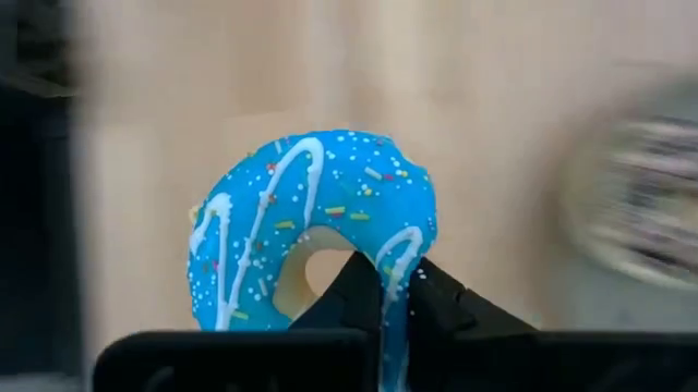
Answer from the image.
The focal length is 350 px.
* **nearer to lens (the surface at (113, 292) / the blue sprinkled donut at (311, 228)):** The blue sprinkled donut at (311, 228).
